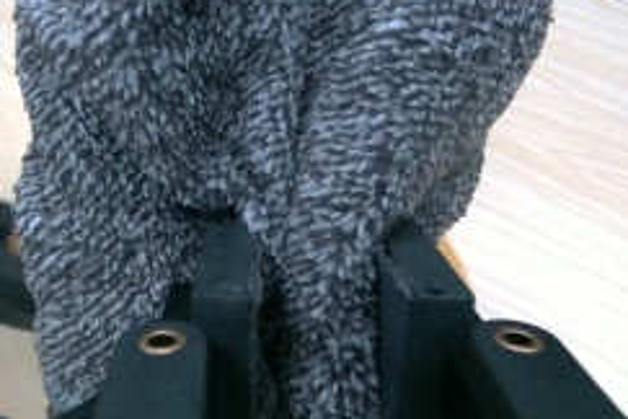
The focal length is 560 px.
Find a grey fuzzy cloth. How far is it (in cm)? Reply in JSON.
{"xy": [293, 73], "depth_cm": 8.7}
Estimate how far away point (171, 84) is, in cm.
8.3
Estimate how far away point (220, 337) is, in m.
0.073
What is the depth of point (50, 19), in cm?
8.0
